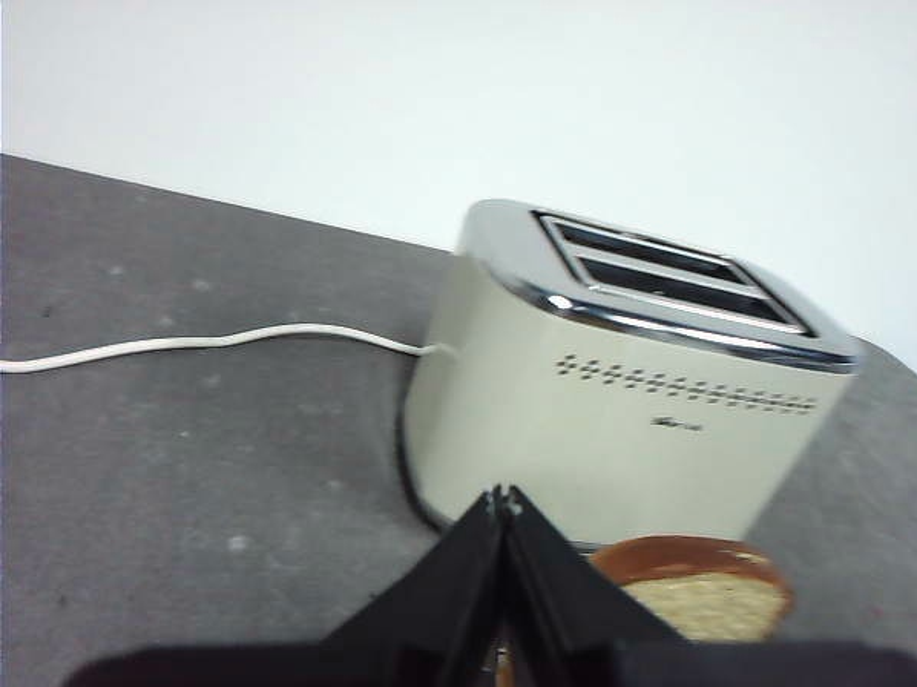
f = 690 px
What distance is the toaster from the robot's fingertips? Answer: I'd put it at 252 mm.
